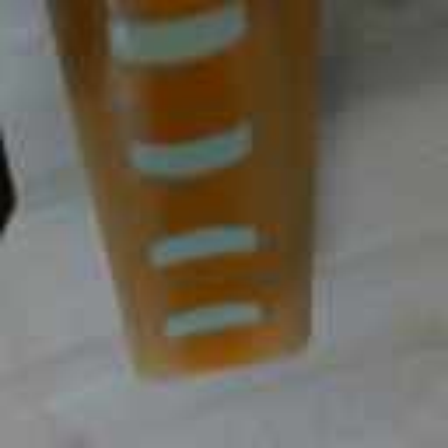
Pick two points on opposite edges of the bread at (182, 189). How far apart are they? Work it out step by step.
Real size ≈ 4.3 cm
Opposite edges: (92, 189), (313, 189)
Apparent size = 313 - 92 = 221 px
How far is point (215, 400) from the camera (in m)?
0.146
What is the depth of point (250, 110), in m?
0.072
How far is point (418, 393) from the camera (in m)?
0.152
